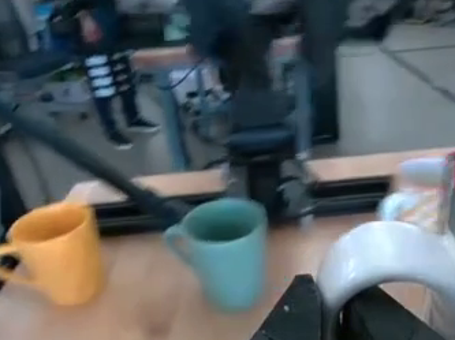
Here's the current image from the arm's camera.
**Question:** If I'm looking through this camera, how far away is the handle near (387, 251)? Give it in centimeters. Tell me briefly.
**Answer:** The distance from the camera to the handle near (387, 251) is 9.2 cm.

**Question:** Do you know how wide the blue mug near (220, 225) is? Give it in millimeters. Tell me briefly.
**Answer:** The span of the blue mug near (220, 225) from edge to edge is 91 mm.

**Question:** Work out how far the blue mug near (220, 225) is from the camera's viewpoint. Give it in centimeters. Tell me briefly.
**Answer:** Relative to the camera, the blue mug near (220, 225) sits at a depth of 49.9 cm.

